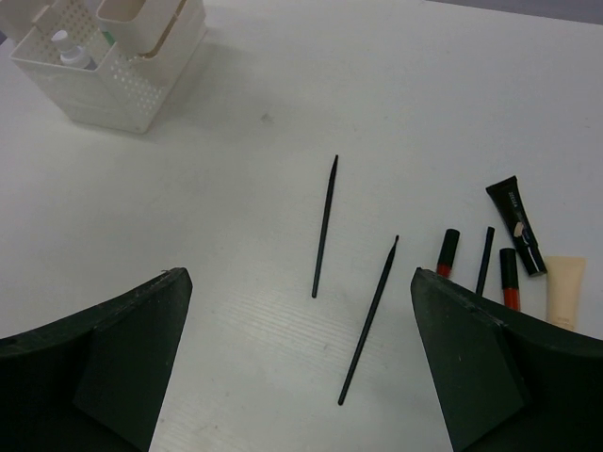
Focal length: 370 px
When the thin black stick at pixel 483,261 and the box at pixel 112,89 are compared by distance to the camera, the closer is the thin black stick.
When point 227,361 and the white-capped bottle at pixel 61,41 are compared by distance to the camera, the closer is point 227,361.
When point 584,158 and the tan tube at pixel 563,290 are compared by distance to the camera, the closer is the tan tube at pixel 563,290.
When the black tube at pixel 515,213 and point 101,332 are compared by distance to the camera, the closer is point 101,332.
